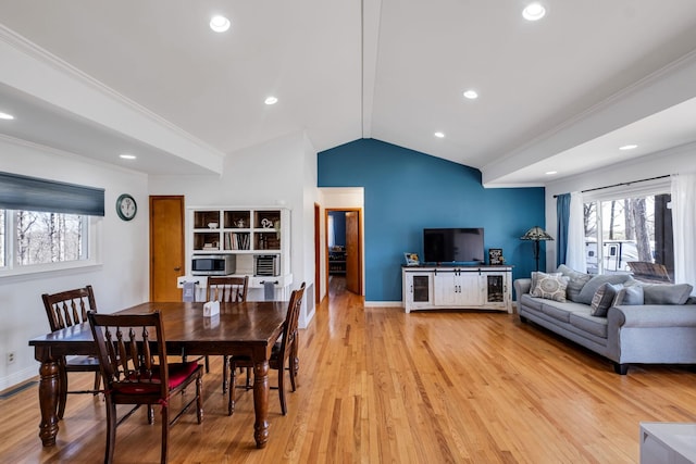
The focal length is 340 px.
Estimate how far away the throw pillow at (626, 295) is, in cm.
344.7
